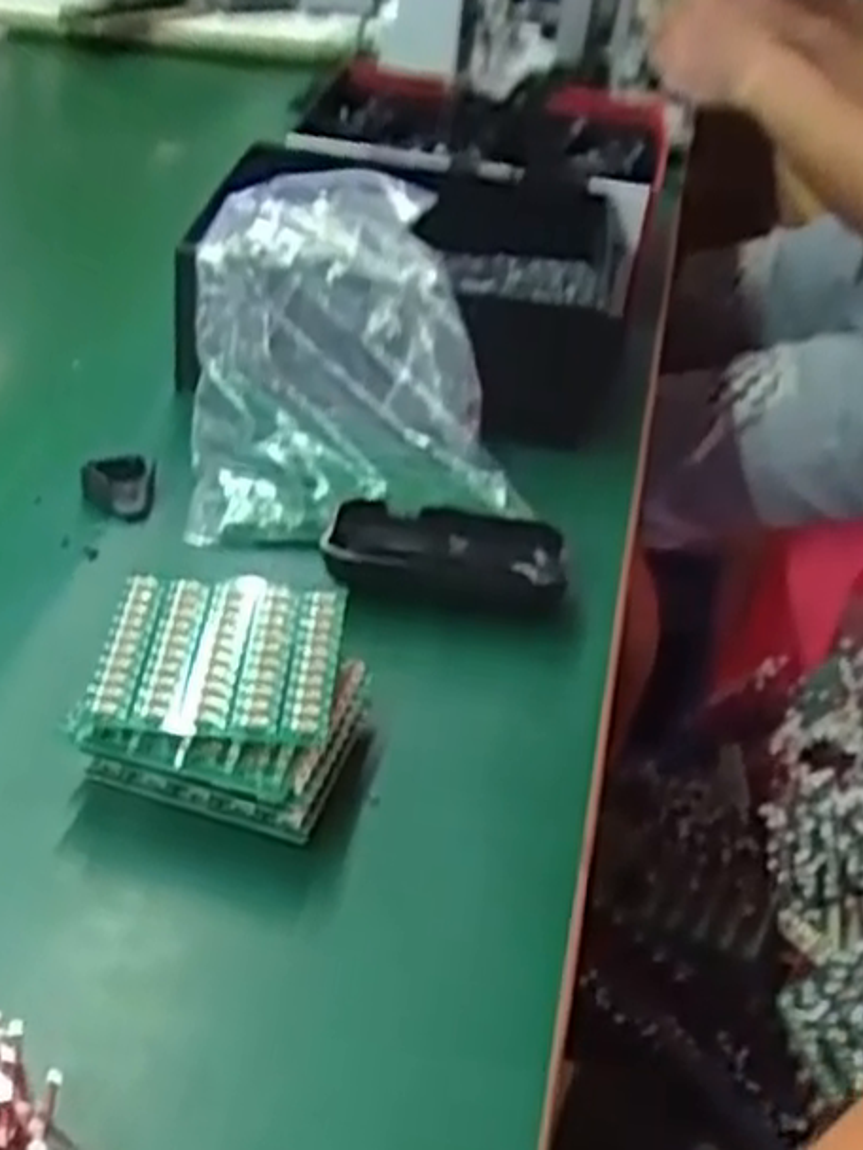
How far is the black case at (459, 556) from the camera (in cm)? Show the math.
Opposite edges: (320, 542), (567, 580)
True span: about 11.7 cm
Apparent span = sqrt((567 - 320)^2 + (580 - 542)^2) = 250 px
Focal length: about 1320 px
Depth = focal length * true span / apparent span = 1320 * 11.7 / 250 = 61.8 cm
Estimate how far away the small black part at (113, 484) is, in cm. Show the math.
Opposite edges: (81, 485), (155, 485)
True span: about 3.7 cm
Apparent span = 155 - 81 = 74 px
Depth = focal length * true span / apparent span = 1320 * 3.7 / 74 = 66.0 cm
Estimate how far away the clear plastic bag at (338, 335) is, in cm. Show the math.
Opposite edges: (310, 171), (310, 544)
True span: about 18.7 cm
Apparent span = 544 - 171 = 373 px
Depth = focal length * true span / apparent span = 1320 * 18.7 / 373 = 66.2 cm
